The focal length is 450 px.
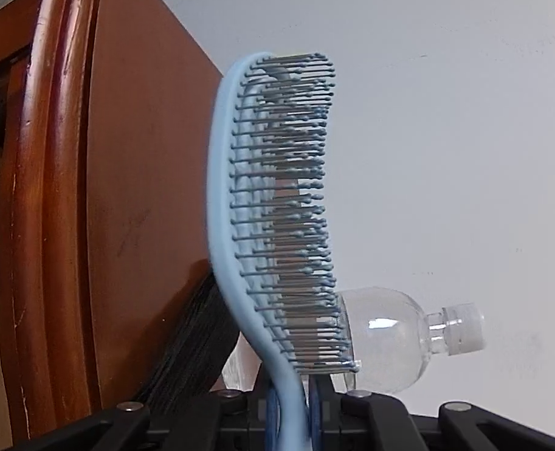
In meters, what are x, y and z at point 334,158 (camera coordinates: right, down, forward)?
(0.078, -0.092, 0.600)

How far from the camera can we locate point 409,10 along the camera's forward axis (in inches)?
24.22

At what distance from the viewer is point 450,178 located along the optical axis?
0.55 meters

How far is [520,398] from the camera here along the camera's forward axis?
47.1 cm

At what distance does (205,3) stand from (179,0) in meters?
0.06

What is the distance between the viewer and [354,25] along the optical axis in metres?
0.63

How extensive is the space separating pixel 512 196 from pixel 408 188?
14.4 cm

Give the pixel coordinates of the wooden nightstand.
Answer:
[125, 190]

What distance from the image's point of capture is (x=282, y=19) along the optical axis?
670 millimetres

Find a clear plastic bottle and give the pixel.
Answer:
(392, 336)

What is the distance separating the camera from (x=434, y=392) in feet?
1.65

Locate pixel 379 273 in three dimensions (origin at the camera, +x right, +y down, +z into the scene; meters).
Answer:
(0.131, 0.061, 0.553)

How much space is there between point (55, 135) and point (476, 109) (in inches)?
21.93

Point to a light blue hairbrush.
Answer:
[277, 214]

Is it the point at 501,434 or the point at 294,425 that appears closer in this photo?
the point at 501,434

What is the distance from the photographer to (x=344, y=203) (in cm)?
58.3

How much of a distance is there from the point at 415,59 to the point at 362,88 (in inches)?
3.69

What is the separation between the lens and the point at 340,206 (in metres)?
0.58

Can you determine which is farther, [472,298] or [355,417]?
[472,298]
